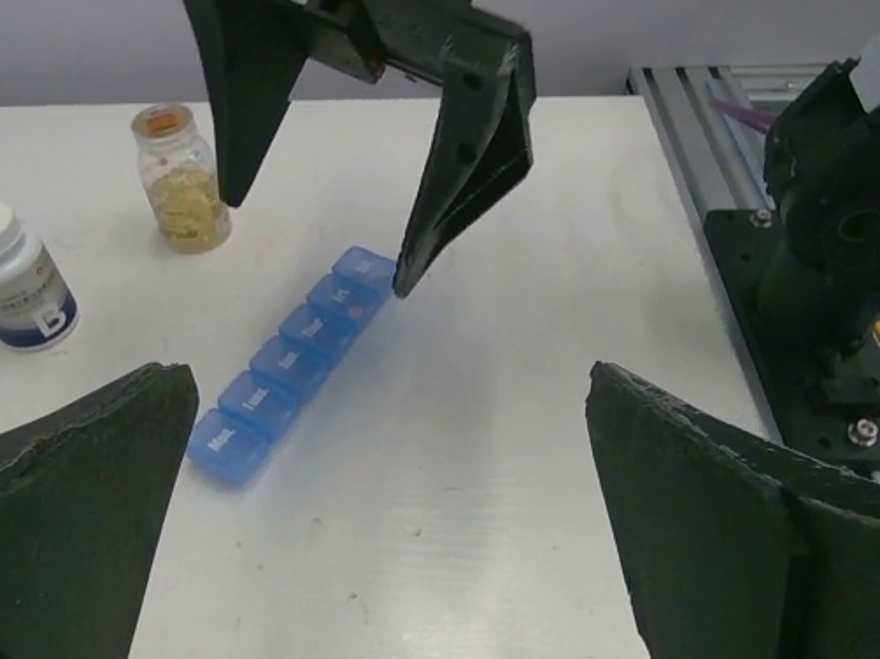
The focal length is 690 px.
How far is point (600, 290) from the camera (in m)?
0.443
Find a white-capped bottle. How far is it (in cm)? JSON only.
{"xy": [11, 279], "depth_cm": 39.2}
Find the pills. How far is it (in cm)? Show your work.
Position in the image: (186, 205)
Edge pixels: (160, 105), (199, 253)
Size in the image = sqrt((199 - 160)^2 + (253 - 105)^2) = 153 px
Physical size ≈ 10.3 cm
Distance from the camera = focal length * physical size / size in the image = 690 * 10.3 / 153 = 46.5 cm
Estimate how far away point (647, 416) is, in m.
0.113
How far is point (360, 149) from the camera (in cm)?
56.1
